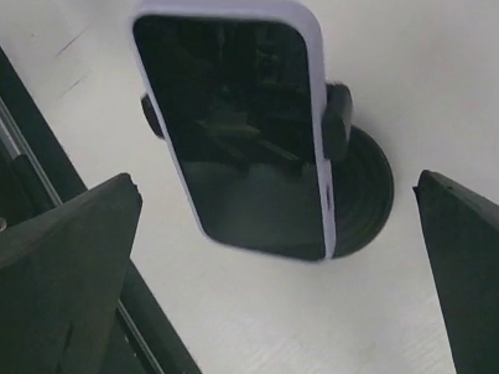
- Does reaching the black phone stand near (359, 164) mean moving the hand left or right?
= right
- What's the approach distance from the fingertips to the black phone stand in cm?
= 13.6
